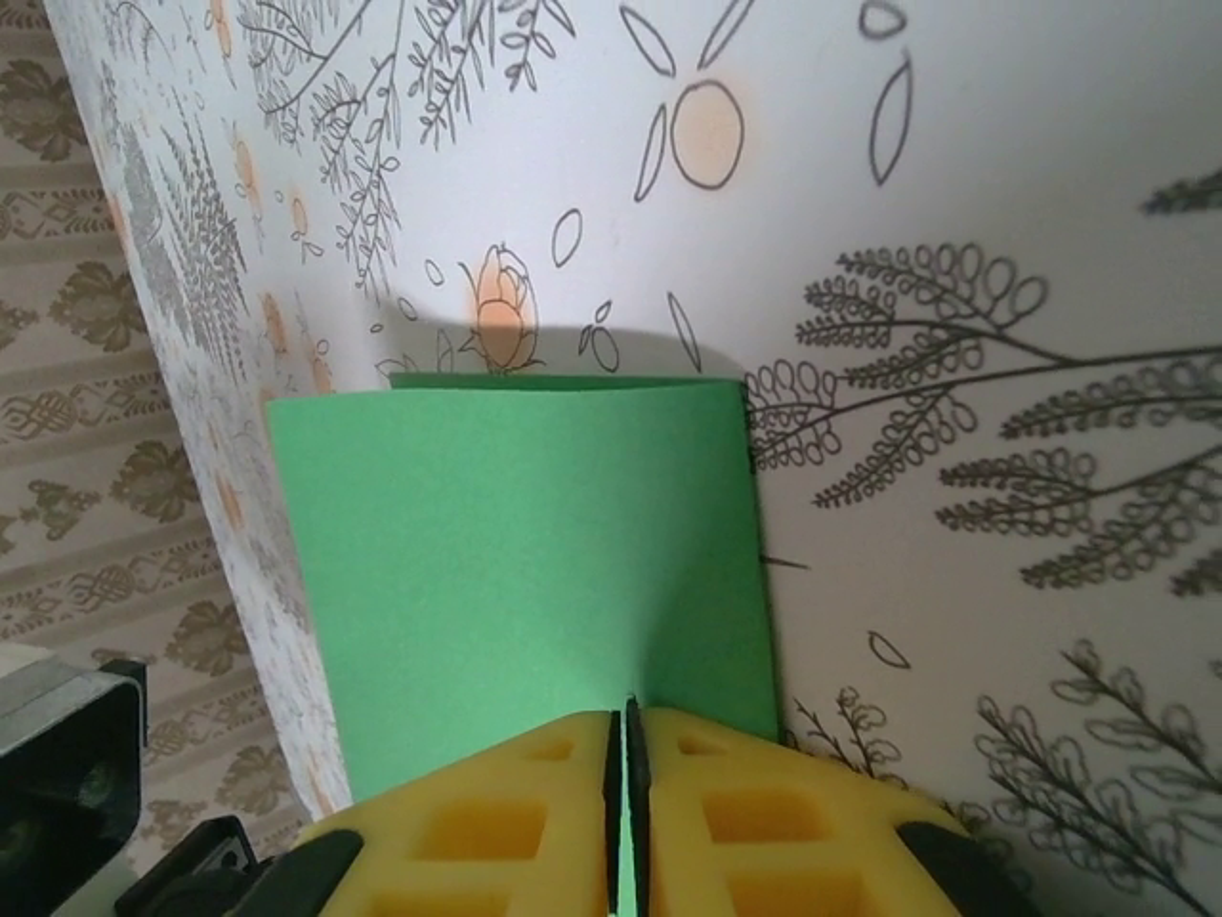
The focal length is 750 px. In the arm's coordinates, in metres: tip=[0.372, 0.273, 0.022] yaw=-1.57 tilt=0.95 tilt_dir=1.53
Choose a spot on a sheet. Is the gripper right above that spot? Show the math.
Sheet: at (516, 556)
Spot straight below the gripper: (677, 713)
Offset right in the picture ~ -0.021 m
Offset up in the picture ~ 0.018 m
Picture right, in the arm's axes = (cos(yaw), sin(yaw)) = (cos(-1.57), sin(-1.57)) = (0.001, -1.000)
Picture up, in the arm's axes = (-sin(yaw), cos(yaw)) = (1.000, 0.001)
Move = offset right * picture right + offset up * picture up = -0.021 * (0.001, -1.000) + 0.018 * (1.000, 0.001) = (0.018, 0.021) m
New position = tip + move = (0.372, 0.273) + (0.018, 0.021) = (0.390, 0.294) m
Distance to move = sqrt(0.018**2 + 0.021**2) = 0.028 m
Lined up (within 0.02 m)? 0.028 >= 0.02, so no
